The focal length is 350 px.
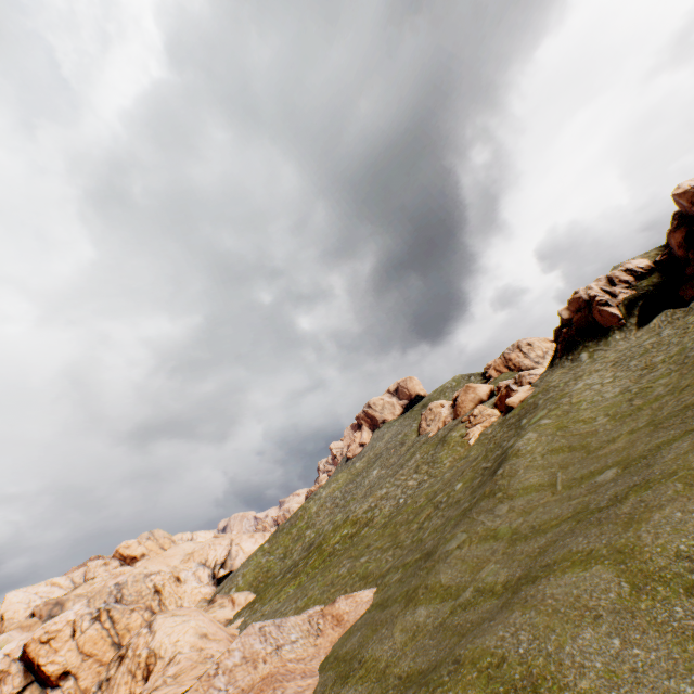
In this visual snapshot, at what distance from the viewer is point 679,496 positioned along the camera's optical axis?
7.05 metres

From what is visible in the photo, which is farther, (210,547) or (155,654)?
(210,547)

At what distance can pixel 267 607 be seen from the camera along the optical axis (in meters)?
37.7

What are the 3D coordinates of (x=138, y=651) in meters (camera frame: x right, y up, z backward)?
(-17.29, -25.19, -28.73)

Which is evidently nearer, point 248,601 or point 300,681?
point 300,681

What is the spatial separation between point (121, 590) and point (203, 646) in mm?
48410

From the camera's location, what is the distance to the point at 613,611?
543cm

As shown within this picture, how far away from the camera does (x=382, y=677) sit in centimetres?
905

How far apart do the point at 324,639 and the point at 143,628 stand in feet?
85.9

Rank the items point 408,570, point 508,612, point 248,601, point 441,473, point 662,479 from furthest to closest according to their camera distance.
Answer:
point 248,601 → point 441,473 → point 408,570 → point 662,479 → point 508,612

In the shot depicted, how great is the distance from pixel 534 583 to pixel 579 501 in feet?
16.8

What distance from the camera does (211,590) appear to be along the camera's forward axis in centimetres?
7150

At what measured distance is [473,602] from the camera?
9492 millimetres

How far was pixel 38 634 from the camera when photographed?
54.9 meters

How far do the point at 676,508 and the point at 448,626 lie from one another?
6195 millimetres

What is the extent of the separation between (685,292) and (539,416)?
1586 centimetres

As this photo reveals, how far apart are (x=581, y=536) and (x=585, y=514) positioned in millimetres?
1866

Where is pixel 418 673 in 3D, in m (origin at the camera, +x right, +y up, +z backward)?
(1.64, -7.53, -7.99)

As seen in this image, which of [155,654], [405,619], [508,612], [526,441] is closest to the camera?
[508,612]

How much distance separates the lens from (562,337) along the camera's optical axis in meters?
37.3

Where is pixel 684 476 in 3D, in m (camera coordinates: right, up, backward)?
(7.34, -2.81, -7.54)

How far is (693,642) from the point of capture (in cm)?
438

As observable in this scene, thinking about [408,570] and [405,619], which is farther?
[408,570]
